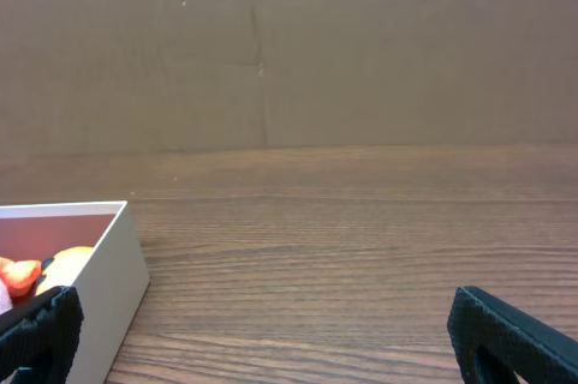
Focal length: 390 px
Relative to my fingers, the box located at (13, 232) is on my left.
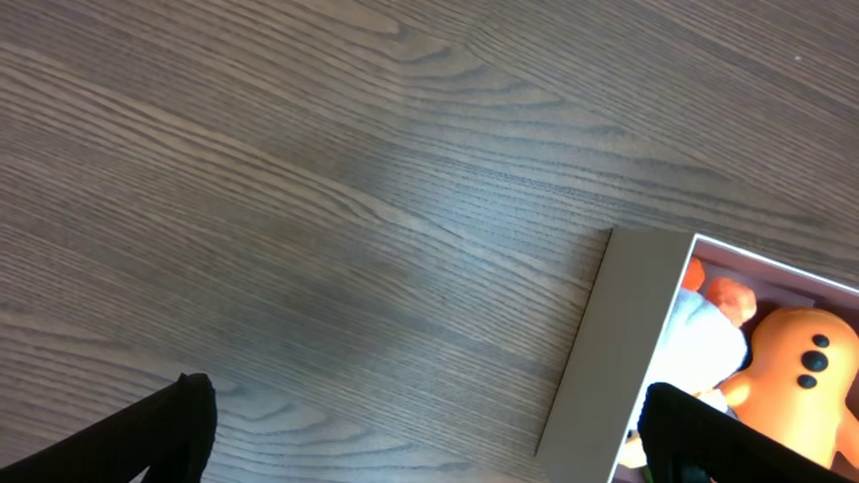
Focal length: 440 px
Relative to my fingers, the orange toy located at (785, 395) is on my right.
